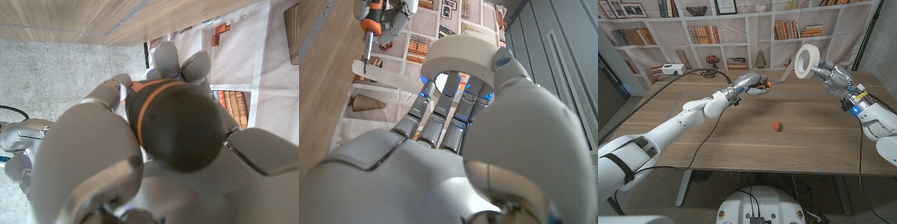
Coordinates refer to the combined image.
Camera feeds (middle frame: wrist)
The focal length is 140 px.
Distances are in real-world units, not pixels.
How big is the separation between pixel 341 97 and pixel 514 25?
2.402 metres

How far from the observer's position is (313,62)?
0.380 meters

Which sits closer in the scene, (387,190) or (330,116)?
(387,190)

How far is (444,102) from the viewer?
0.137 meters

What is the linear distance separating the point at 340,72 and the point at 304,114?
195 millimetres

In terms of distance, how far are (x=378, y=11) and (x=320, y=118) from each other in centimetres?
37.3

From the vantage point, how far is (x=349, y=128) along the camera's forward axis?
547 mm

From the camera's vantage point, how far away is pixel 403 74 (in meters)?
0.694

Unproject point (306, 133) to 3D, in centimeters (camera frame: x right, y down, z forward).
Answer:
(-38.4, 5.6, 38.6)

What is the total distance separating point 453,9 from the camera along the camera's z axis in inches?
38.20

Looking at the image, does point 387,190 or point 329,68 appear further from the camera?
point 329,68

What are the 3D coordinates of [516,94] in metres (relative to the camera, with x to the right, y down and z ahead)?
(0.031, -0.007, 0.062)

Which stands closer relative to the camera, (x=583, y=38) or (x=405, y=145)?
(x=405, y=145)

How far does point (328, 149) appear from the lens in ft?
1.652

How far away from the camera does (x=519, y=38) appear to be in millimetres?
1933

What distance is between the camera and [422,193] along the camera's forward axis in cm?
5.4

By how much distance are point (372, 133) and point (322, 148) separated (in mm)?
557
